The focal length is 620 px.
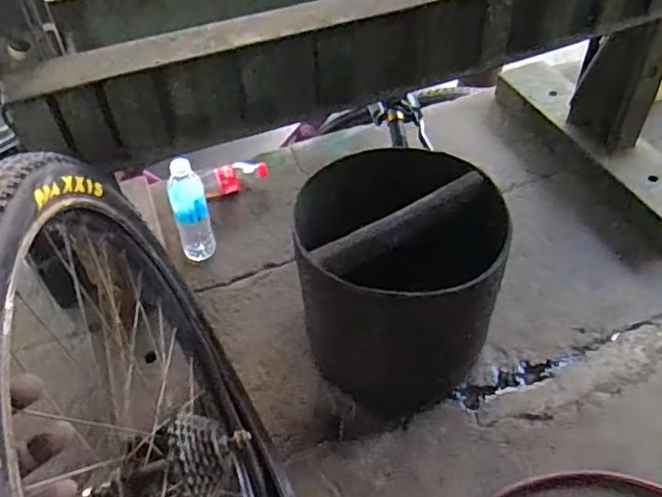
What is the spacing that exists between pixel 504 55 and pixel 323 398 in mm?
586

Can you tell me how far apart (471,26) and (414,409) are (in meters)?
0.56

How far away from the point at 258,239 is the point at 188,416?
66.5 cm

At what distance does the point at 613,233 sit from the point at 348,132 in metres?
0.60

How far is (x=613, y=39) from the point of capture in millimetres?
1144

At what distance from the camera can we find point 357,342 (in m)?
0.99

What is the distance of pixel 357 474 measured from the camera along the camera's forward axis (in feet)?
2.98

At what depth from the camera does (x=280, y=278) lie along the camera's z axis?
45.87 inches

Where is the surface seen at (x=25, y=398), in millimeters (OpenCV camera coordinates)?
(-194, 96, 396)

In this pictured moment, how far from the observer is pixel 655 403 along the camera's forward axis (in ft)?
3.16

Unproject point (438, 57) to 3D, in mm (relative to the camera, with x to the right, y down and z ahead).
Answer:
(143, -255, 828)

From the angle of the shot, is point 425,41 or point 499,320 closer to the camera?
point 425,41

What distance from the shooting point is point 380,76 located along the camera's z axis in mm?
814

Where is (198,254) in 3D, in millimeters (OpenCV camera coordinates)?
(-254, 12, 1191)

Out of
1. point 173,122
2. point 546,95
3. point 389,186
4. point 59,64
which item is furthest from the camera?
point 546,95

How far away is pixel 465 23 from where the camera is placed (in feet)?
2.66

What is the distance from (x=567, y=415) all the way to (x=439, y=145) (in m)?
0.68

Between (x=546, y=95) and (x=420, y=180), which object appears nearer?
(x=420, y=180)

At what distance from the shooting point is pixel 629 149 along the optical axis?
1233 millimetres

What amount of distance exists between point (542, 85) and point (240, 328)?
2.922ft

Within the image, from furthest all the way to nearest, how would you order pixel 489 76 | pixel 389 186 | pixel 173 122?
pixel 489 76, pixel 389 186, pixel 173 122

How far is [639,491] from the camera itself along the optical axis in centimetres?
84.8

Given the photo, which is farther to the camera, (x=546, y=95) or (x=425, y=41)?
(x=546, y=95)
